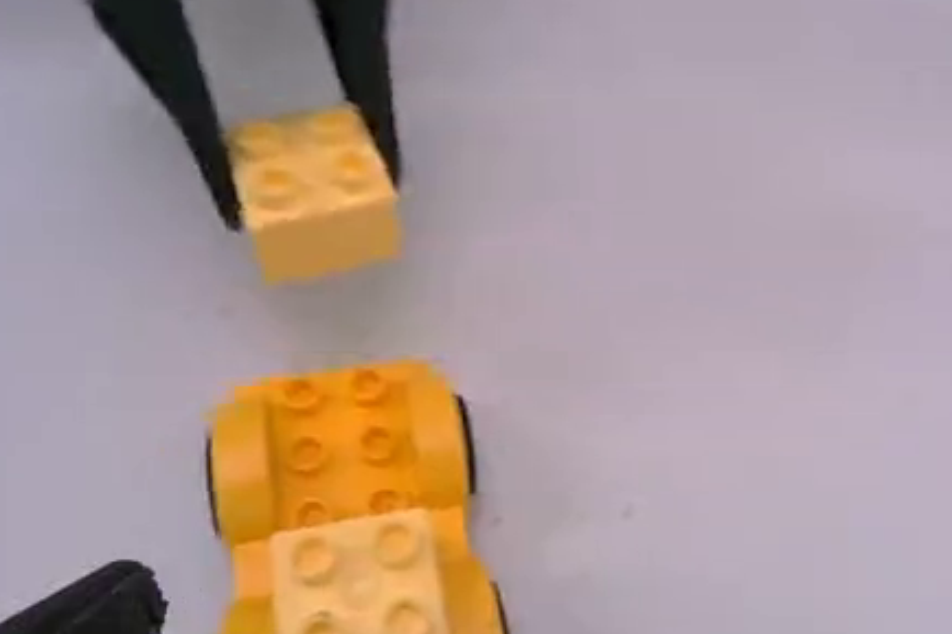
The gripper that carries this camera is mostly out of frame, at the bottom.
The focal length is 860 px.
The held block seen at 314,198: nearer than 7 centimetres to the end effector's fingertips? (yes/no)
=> No
